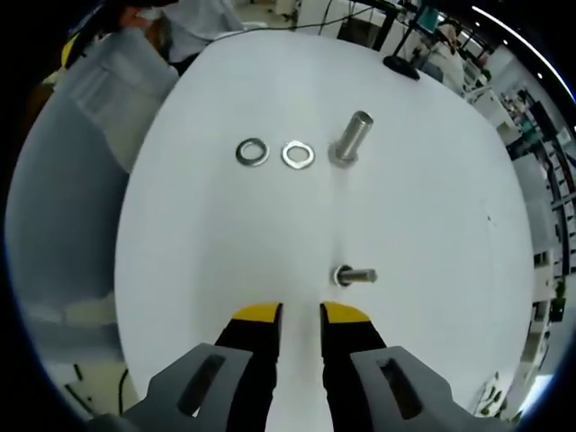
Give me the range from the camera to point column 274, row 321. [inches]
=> 3.2 inches.
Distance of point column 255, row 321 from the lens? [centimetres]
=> 8.0 centimetres.
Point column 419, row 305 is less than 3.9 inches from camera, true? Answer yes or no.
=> No.
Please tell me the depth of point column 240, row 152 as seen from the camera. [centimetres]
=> 18.9 centimetres.
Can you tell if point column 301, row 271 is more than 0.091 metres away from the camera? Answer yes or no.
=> Yes.
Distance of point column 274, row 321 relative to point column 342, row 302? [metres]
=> 0.103 metres.
